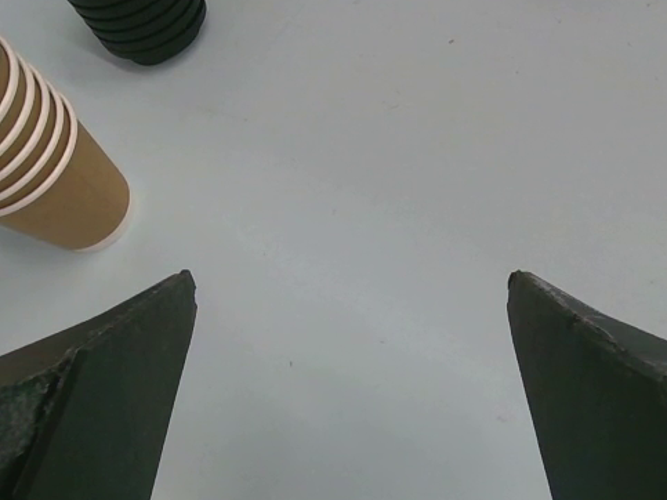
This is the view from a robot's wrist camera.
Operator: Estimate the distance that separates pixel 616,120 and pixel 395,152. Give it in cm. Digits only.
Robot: 14.8
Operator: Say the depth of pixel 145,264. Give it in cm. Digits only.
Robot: 36.9
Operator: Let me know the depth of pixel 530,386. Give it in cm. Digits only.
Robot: 13.1
